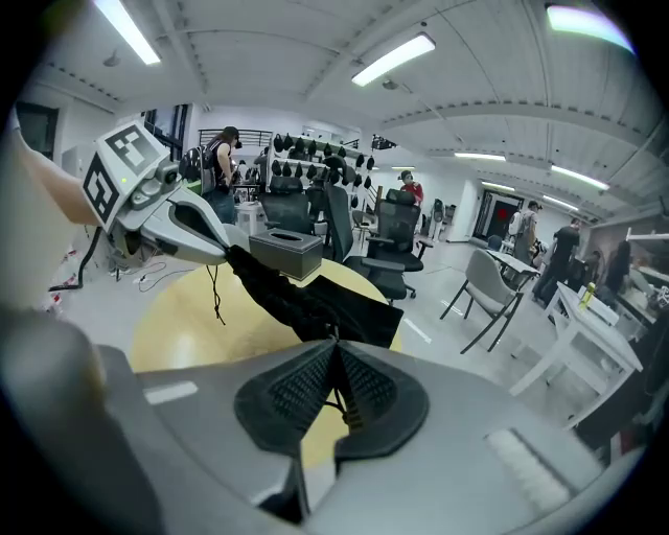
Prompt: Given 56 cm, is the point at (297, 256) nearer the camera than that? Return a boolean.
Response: true

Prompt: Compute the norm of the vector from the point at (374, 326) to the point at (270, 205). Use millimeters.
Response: 1534 mm or so.

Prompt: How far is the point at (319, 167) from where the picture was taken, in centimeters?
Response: The depth is 247.0 cm.

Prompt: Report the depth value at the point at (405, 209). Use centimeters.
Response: 168.5 cm from the camera.

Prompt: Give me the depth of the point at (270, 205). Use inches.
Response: Close to 56.8 in.

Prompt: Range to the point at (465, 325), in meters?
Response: 1.273 m or so.

